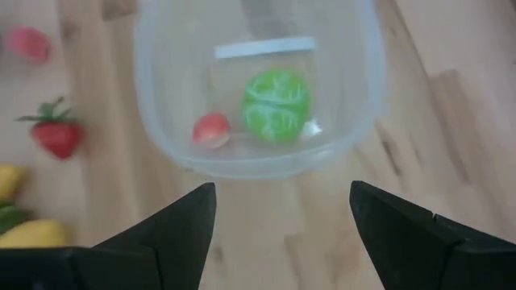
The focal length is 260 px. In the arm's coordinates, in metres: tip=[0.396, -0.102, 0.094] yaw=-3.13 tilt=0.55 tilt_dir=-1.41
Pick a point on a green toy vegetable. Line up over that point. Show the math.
Green toy vegetable: pixel (276, 105)
Where the gripper would land: (283, 193)
Gap right in the picture ≈ -0.004 m
Gap up in the picture ≈ 0.057 m
Picture right, in the arm's axes = (cos(yaw), sin(yaw)) = (cos(-3.13), sin(-3.13)) = (-1.000, -0.012)
Picture up, in the arm's axes = (-sin(yaw), cos(yaw)) = (0.012, -1.000)
Move = gap right × picture right + gap up × picture up = -0.004 × (-1.000, -0.012) + 0.057 × (0.012, -1.000) = (0.005, -0.057) m
Target = tip + move = (0.396, -0.102) + (0.005, -0.057) = (0.401, -0.159) m
Length of the move = √(0.005² + (-0.057)²) = 0.057 m
Lined up to begin with (within 0.02 m)? 0.057 ≥ 0.02, so no
